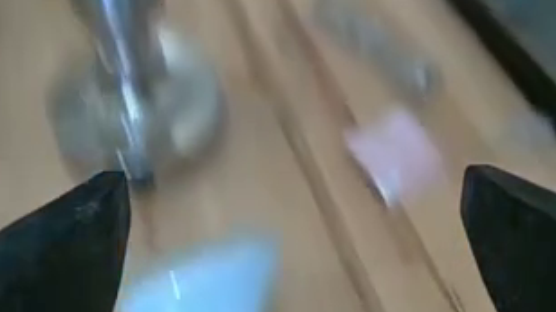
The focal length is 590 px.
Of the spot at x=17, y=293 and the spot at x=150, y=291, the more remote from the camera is the spot at x=150, y=291.
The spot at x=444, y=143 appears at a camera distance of 438 mm.
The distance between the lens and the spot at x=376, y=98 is 459 mm.
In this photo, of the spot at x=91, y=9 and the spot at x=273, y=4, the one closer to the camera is the spot at x=91, y=9.
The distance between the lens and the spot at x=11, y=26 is 487 mm.
